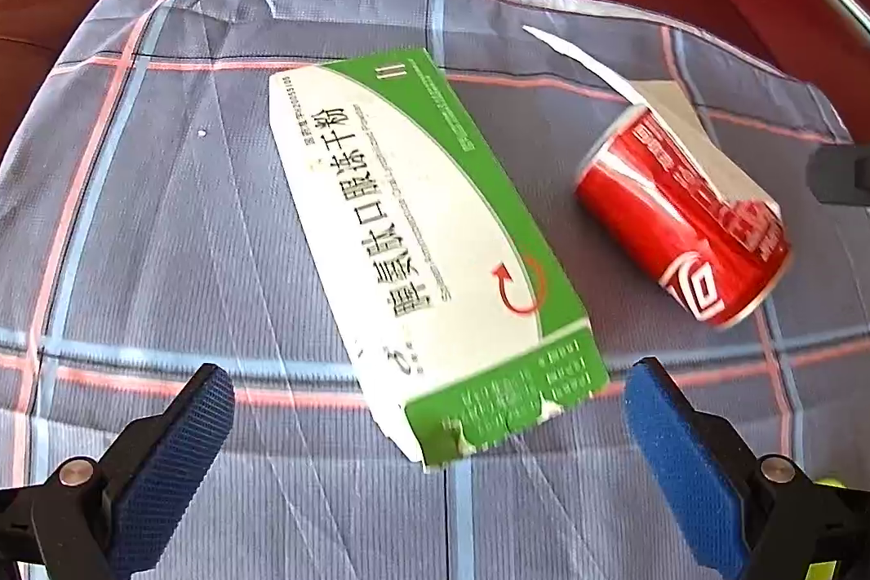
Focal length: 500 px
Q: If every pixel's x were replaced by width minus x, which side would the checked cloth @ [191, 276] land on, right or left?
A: Right
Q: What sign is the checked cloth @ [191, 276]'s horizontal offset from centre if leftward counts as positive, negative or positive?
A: Positive
